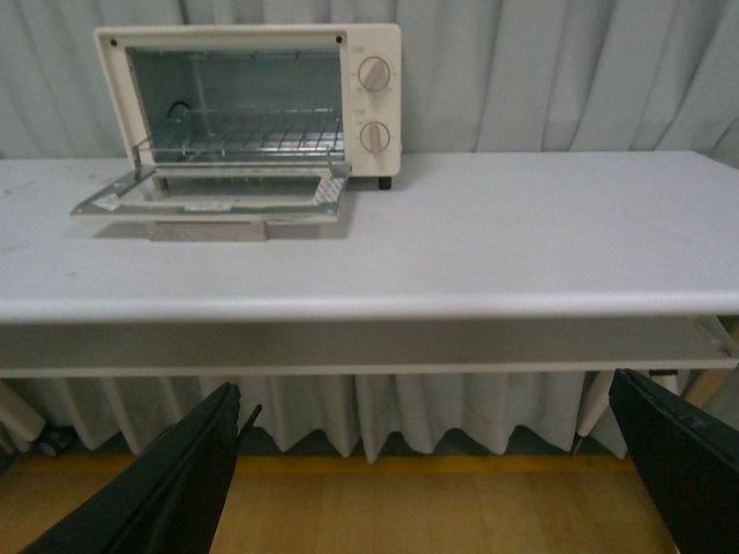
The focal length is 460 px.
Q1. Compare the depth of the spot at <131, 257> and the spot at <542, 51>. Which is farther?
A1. spot at <542, 51>

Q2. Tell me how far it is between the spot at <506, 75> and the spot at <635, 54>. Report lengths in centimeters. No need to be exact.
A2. 19

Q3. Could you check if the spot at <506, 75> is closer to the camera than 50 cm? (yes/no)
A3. no

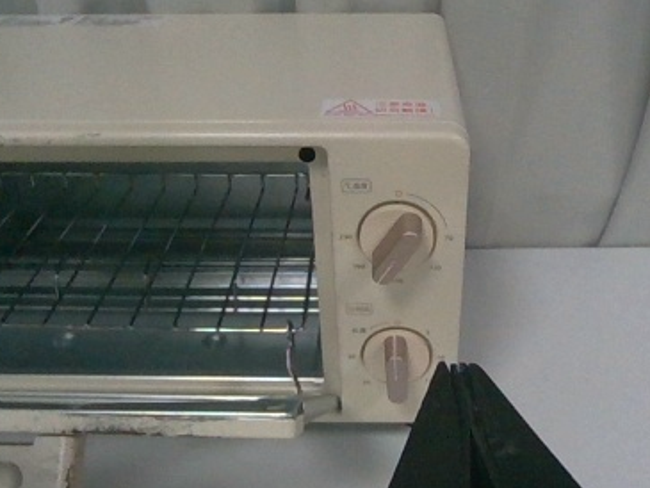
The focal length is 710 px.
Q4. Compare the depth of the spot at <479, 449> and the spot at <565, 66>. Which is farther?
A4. spot at <565, 66>

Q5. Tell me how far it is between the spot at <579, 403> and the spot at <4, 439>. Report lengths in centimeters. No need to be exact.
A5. 34

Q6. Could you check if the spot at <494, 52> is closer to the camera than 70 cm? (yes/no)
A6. yes

